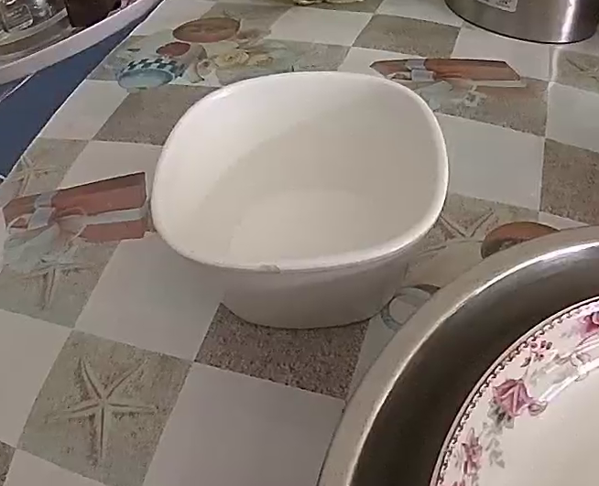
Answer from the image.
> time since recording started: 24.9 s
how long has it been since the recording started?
it's been 24.9 seconds since the recording started.
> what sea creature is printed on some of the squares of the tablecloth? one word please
starfish
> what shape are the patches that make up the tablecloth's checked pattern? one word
square
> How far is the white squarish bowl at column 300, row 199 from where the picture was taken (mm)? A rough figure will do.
280
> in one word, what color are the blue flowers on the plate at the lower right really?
pink
